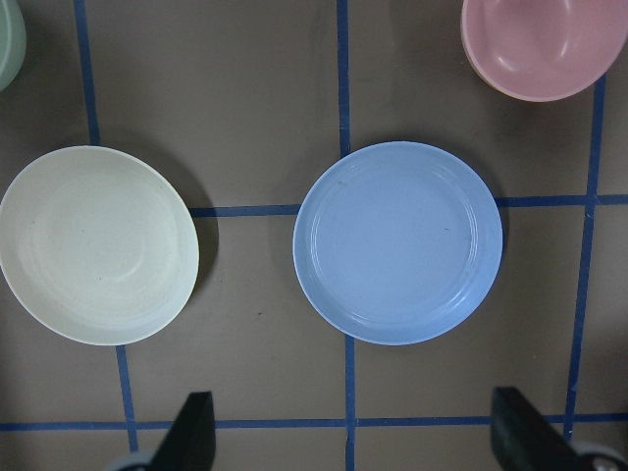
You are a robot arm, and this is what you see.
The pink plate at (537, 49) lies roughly 391 mm from the fingertips.
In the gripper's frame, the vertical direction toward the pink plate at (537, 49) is up.
